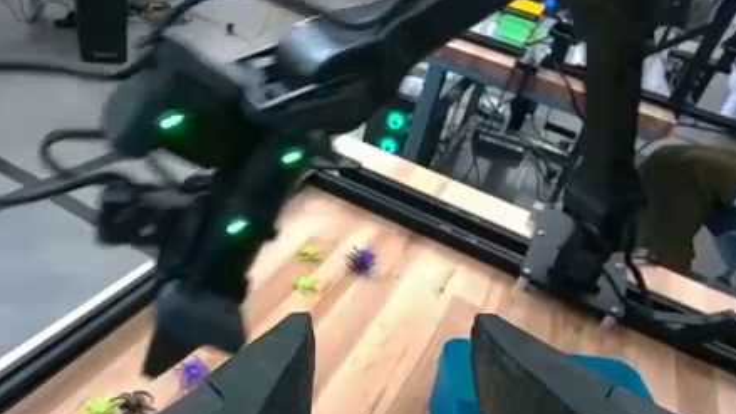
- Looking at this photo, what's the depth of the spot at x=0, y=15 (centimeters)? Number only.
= 342.4
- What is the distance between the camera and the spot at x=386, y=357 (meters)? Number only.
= 0.521
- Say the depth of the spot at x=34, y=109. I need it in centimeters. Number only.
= 255.4
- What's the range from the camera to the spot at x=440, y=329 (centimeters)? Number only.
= 57.5
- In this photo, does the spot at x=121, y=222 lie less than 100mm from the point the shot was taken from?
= No.
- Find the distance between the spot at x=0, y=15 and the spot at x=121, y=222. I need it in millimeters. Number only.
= 3967
